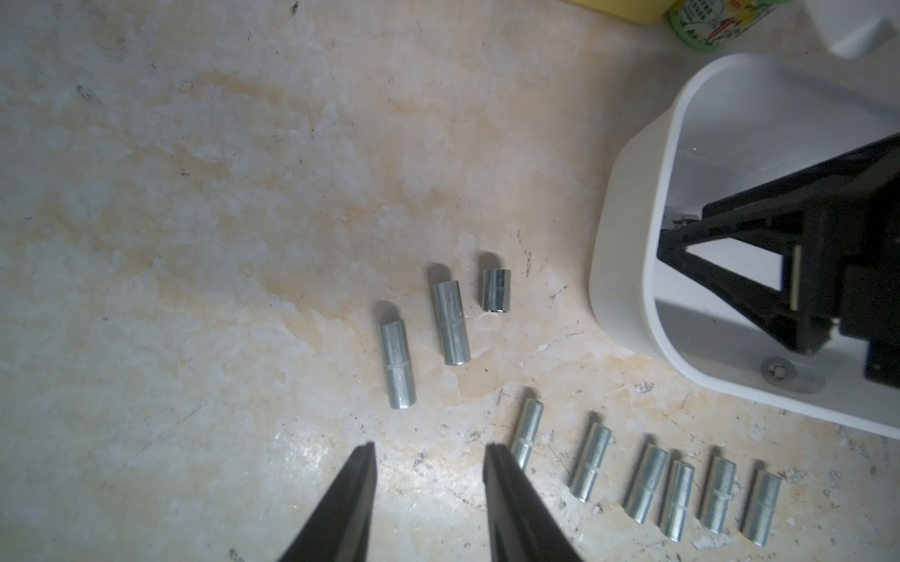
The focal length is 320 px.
1. With 15 inches more along my pointing direction, would I still be short of the green-lidded canister at (708, 22)? Answer in JSON.
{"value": false}
2. Relative to the gripper's current aim, how far over and up or down is the green-lidded canister at (708, 22)? (in inches) Answer in JSON. Count right and up as positive.
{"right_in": 7.2, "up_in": 5.5}
